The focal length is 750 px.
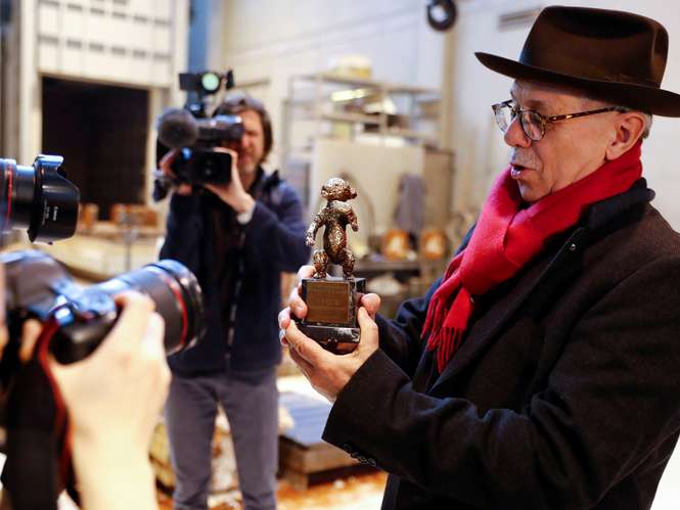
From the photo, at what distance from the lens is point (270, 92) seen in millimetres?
10106

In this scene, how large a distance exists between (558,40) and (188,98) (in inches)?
122

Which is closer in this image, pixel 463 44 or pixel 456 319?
pixel 456 319

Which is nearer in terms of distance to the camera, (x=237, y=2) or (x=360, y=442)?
(x=360, y=442)

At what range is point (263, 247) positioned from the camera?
239cm

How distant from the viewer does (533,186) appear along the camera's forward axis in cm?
133

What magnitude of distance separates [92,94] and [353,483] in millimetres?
11680

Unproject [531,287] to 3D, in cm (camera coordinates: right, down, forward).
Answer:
(31, 5, 123)

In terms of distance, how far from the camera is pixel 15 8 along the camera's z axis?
23.8 ft

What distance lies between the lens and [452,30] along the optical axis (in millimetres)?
7668

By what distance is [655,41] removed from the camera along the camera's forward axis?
1.24m

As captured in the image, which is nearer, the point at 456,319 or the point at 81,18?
the point at 456,319

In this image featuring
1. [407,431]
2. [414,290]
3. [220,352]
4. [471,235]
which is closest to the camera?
[407,431]

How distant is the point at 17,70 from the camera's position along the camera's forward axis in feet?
23.4

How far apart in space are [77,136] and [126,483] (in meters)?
14.2

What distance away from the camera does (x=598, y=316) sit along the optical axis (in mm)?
1133

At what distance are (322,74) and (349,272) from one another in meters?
5.76

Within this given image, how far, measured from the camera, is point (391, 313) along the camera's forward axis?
6698 millimetres

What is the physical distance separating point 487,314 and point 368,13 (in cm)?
786

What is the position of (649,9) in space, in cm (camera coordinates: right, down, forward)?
(231, -183, 565)

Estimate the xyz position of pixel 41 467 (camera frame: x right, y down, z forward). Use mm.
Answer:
(-278, 198, 697)

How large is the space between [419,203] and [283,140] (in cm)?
240

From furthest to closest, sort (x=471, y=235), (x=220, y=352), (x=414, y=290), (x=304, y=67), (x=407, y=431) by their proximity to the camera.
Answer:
(x=304, y=67), (x=414, y=290), (x=220, y=352), (x=471, y=235), (x=407, y=431)
